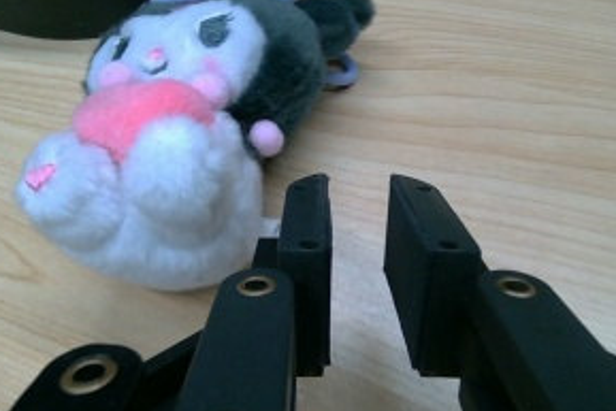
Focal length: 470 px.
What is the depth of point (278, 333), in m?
0.060
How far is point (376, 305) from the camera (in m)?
0.130
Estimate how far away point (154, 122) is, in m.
0.099
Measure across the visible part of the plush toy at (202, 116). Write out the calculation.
Actual span ≈ 6.2 cm
Edge pixels: (94, 53), (271, 157)
Apparent span = √((271 - 94)² + (157 - 53)²) = 205 px
